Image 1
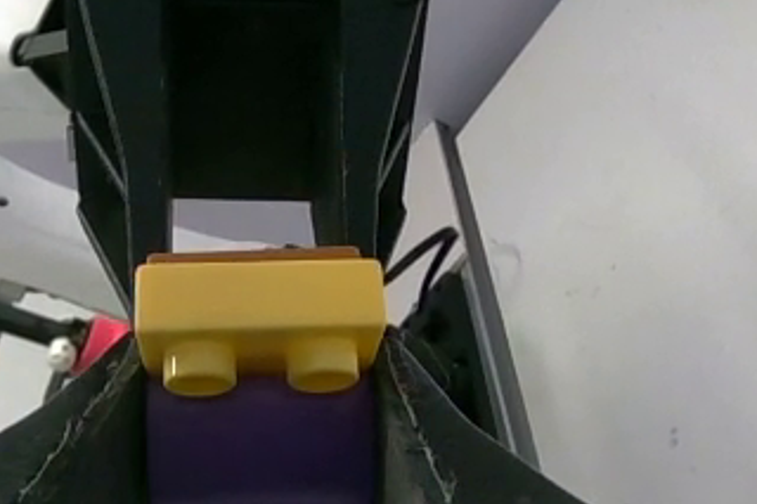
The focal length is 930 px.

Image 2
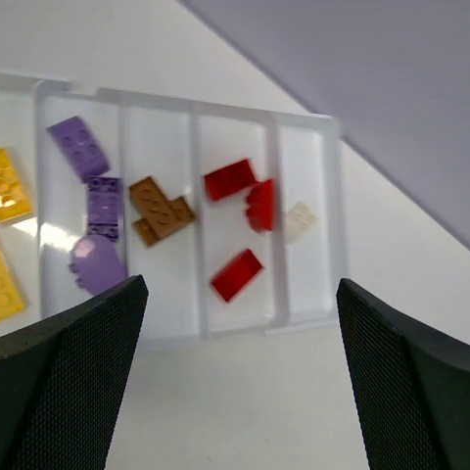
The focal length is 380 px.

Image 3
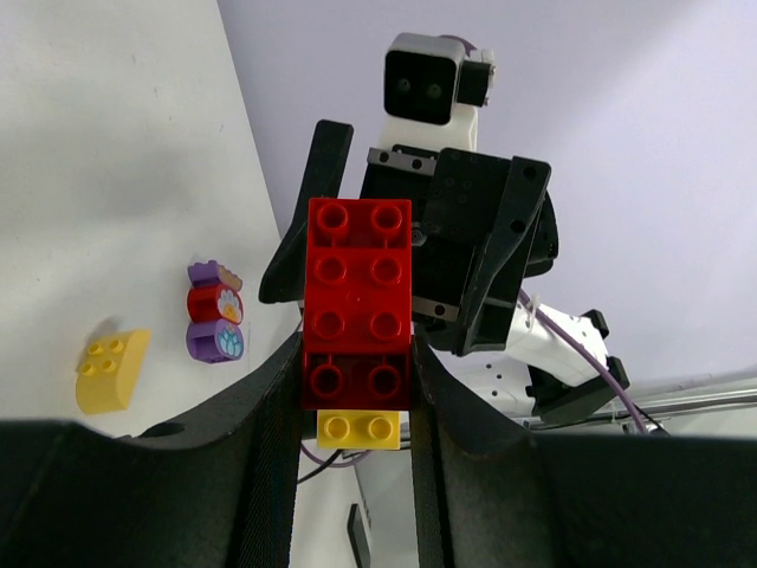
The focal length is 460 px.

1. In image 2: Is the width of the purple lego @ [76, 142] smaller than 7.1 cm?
yep
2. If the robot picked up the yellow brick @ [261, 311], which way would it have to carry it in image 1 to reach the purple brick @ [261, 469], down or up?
down
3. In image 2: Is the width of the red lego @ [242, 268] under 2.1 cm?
nope
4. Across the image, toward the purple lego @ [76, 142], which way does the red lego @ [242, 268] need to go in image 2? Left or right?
left
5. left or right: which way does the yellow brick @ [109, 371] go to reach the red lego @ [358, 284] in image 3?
right
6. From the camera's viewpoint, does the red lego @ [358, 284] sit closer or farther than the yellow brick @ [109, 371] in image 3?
closer
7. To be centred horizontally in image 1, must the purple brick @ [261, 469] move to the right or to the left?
right
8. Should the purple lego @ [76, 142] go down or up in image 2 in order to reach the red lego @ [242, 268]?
down
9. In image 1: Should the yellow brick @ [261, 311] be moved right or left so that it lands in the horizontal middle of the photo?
right
